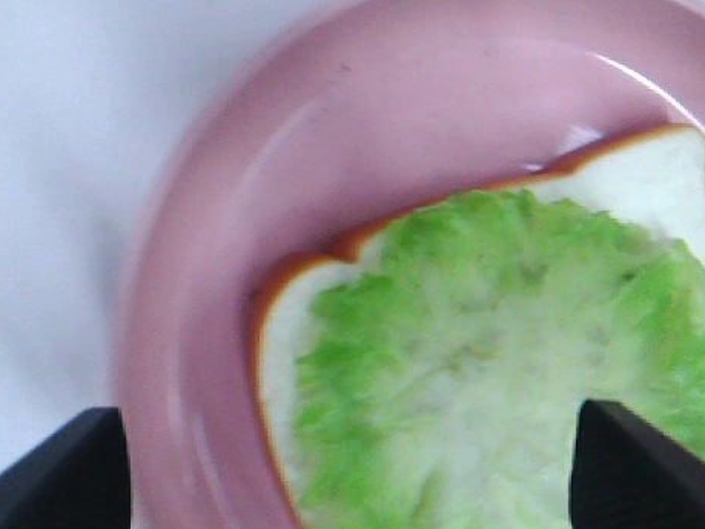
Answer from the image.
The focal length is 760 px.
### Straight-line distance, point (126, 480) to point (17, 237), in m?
about 0.099 meters

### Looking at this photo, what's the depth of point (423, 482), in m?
about 0.187 meters

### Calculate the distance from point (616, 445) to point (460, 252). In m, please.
about 0.085 meters

